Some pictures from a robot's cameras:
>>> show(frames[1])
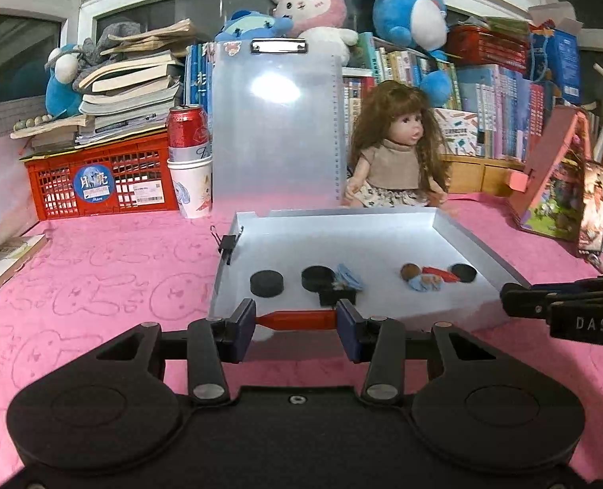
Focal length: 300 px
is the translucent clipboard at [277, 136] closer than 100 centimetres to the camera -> Yes
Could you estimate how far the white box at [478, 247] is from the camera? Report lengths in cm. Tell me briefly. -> Around 32.1 centimetres.
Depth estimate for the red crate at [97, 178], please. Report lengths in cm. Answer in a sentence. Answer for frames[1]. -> It's roughly 46.7 centimetres from the lens.
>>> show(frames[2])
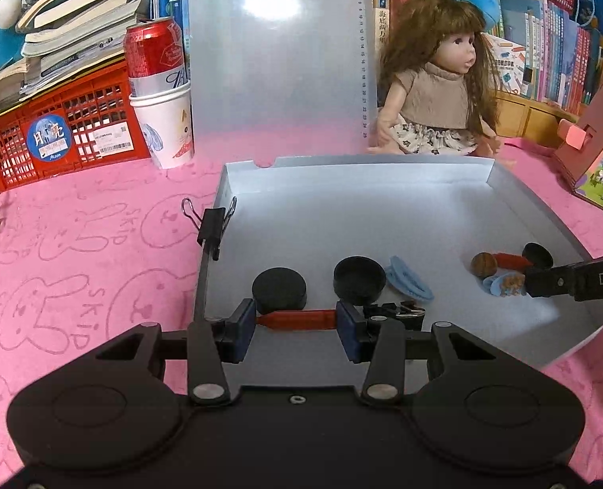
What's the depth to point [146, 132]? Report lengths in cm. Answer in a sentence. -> The camera is 29.5 centimetres from point [146, 132].
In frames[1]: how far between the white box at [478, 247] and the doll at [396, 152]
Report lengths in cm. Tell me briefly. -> ~22.1 centimetres
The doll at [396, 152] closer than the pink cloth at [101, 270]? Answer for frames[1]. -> No
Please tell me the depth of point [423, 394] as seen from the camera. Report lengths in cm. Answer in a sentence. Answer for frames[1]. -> Its depth is about 5.7 centimetres.
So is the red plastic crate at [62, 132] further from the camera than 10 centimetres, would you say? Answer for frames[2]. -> Yes
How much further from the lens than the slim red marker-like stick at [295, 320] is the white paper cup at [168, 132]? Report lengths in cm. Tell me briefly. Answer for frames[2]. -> About 13.5 centimetres.
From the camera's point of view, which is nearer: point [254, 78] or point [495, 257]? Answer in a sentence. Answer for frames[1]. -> That would be point [495, 257].
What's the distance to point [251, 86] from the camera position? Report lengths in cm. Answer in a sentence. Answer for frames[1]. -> I'd estimate 44.5 centimetres.
